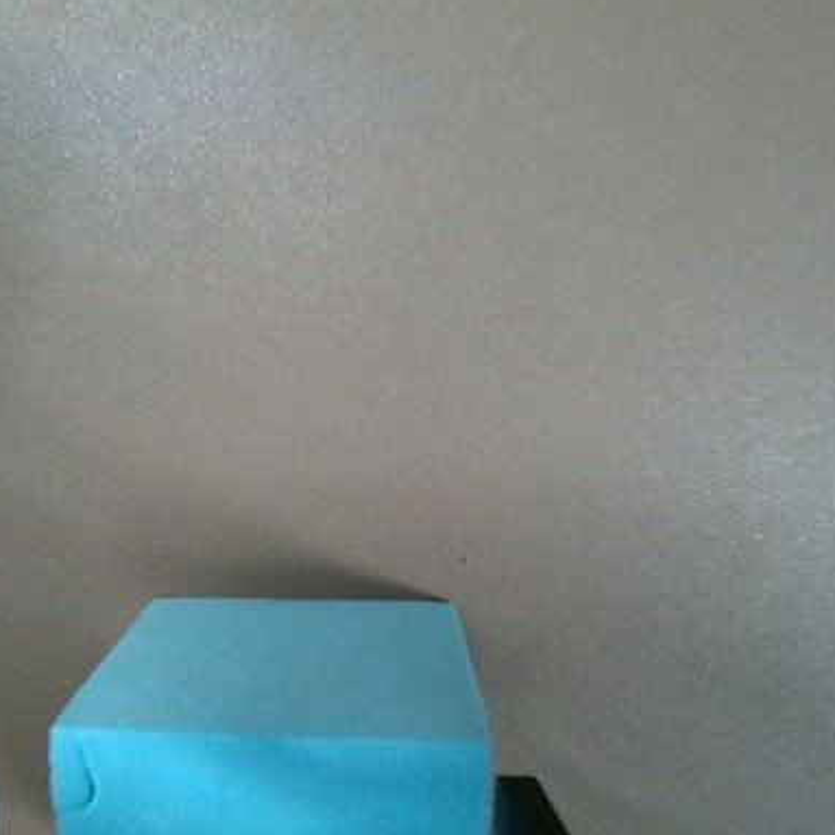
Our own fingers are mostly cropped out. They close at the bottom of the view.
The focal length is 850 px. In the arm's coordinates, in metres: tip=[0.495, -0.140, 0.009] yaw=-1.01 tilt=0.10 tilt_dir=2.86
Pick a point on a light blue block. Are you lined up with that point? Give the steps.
Light blue block: pixel (271, 766)
Spot straight below the gripper: (246, 817)
Gap right in the image ≈ 0.011 m
Gap up in the image ≈ 0.033 m
Image right, in the arm's axes = (cos(yaw), sin(yaw)) = (cos(-1.01), sin(-1.01)) = (0.532, -0.847)
Image up, in the arm's axes = (-sin(yaw), cos(yaw)) = (0.847, 0.532)
Move = gap right · image right + gap up · image up = 0.011 · (0.532, -0.847) + 0.033 · (0.847, 0.532) = (0.034, 0.008) m
Target = tip + move = (0.495, -0.140) + (0.034, 0.008) = (0.529, -0.132) m
Distance to move = √(0.034² + 0.008²) = 0.035 m
Lined up (within 0.02 m)? 0.035 ≥ 0.02, so no
